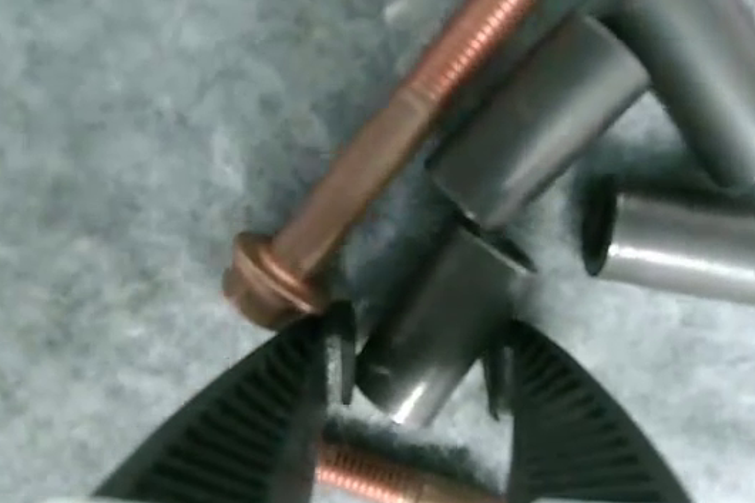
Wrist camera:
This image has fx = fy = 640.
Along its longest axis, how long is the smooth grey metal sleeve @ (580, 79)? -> 31 mm
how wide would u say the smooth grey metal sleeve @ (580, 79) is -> 14 mm
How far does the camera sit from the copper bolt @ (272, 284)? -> 101 mm
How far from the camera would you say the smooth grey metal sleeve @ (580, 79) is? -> 86 mm
